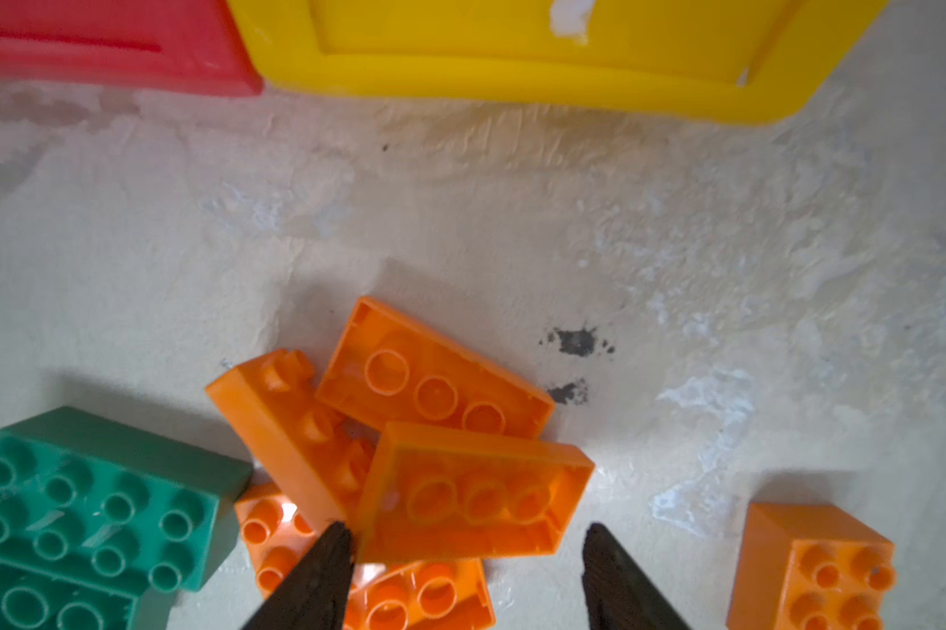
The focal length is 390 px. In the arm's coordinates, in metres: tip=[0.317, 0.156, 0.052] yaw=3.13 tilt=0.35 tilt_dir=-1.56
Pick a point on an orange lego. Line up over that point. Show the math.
Orange lego: pixel (813, 573)
Going straight down, the gripper lands at: (462, 552)
Error right in the picture ≈ 0.104 m
Error up in the picture ≈ -0.019 m
Picture right, in the arm's axes = (cos(yaw), sin(yaw)) = (cos(3.13), sin(3.13)) = (-1.000, 0.012)
Picture up, in the arm's axes = (-sin(yaw), cos(yaw)) = (-0.012, -1.000)
Move = error right × picture right + error up × picture up = 0.104 × (-1.000, 0.012) + (-0.019) × (-0.012, -1.000) = (-0.104, 0.020) m
Target = tip + move = (0.317, 0.156) + (-0.104, 0.020) = (0.213, 0.176) m
Distance to move = √((-0.104)² + 0.020²) = 0.106 m
Lined up to begin with (within 0.02 m)? 0.106 ≥ 0.02, so no
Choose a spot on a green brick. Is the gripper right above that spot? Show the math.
Green brick: pixel (103, 492)
Going straight down, the gripper lands at: (462, 552)
Error right in the picture ≈ -0.107 m
Error up in the picture ≈ 0.005 m
Picture right, in the arm's axes = (cos(yaw), sin(yaw)) = (cos(3.13), sin(3.13)) = (-1.000, 0.012)
Picture up, in the arm's axes = (-sin(yaw), cos(yaw)) = (-0.012, -1.000)
Move = error right × picture right + error up × picture up = -0.107 × (-1.000, 0.012) + 0.005 × (-0.012, -1.000) = (0.107, -0.006) m
Target = tip + move = (0.317, 0.156) + (0.107, -0.006) = (0.424, 0.150) m
Distance to move = √(0.107² + (-0.006)²) = 0.107 m
Lined up (within 0.02 m)? 0.107 ≥ 0.02, so no
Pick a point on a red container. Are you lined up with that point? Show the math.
Red container: pixel (133, 44)
Going straight down, the gripper lands at: (462, 552)
Error right in the picture ≈ -0.067 m
Error up in the picture ≈ 0.107 m
Picture right, in the arm's axes = (cos(yaw), sin(yaw)) = (cos(3.13), sin(3.13)) = (-1.000, 0.012)
Picture up, in the arm's axes = (-sin(yaw), cos(yaw)) = (-0.012, -1.000)
Move = error right × picture right + error up × picture up = -0.067 × (-1.000, 0.012) + 0.107 × (-0.012, -1.000) = (0.066, -0.108) m
Target = tip + move = (0.317, 0.156) + (0.066, -0.108) = (0.383, 0.048) m
Distance to move = √(0.066² + (-0.108)²) = 0.127 m
Lined up (within 0.02 m)? 0.127 ≥ 0.02, so no
